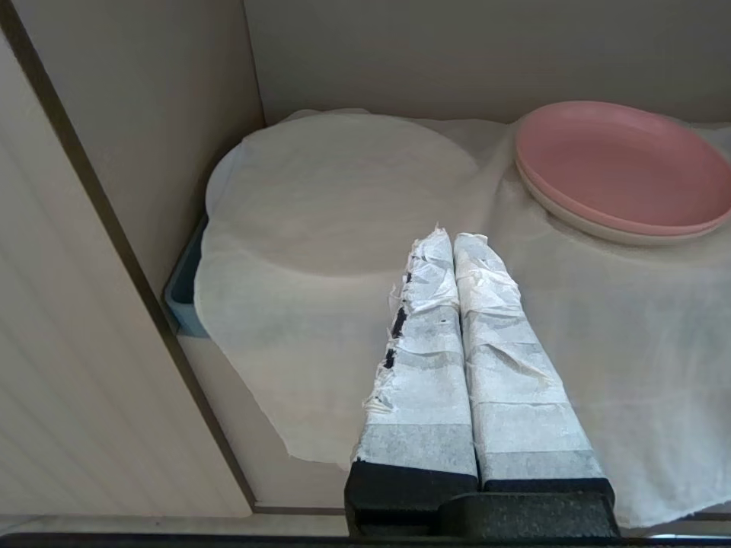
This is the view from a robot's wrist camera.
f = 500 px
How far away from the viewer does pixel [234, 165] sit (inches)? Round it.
I'd say 19 in.
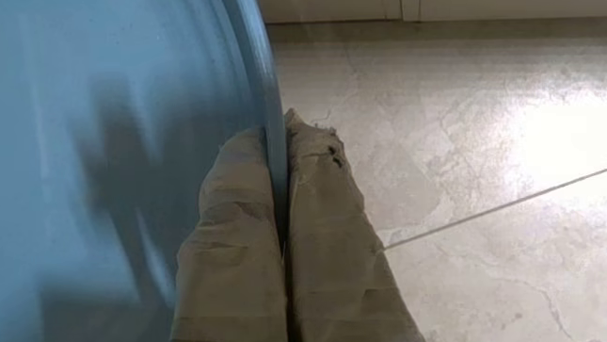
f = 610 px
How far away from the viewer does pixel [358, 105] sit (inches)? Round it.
I'd say 26 in.
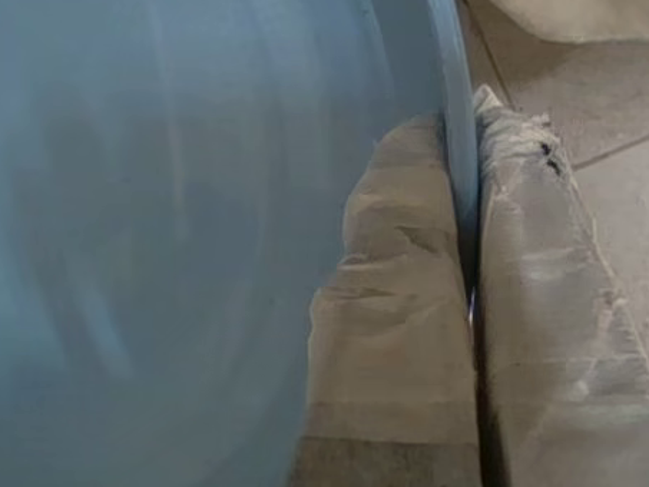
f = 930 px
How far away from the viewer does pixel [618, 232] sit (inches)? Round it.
I'd say 25 in.
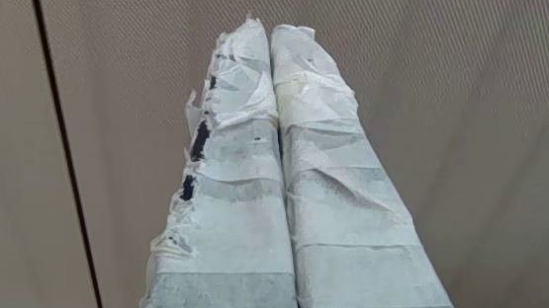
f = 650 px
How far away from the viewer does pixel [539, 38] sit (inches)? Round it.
I'd say 12 in.
